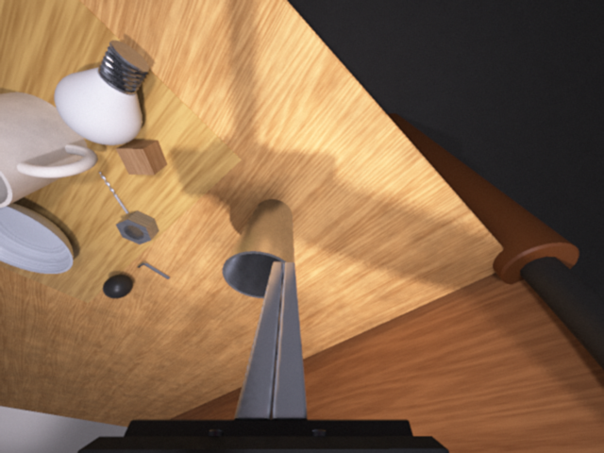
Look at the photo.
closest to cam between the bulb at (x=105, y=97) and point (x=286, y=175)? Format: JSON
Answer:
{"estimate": "bulb at (x=105, y=97)"}
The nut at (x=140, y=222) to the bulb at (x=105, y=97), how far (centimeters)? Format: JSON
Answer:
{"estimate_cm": 16.0}
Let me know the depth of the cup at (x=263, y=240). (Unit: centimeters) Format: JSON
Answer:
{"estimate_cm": 20.5}
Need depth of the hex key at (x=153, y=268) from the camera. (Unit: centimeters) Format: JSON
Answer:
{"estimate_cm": 36.5}
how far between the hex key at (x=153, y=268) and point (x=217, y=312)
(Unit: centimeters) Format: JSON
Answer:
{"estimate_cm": 15.6}
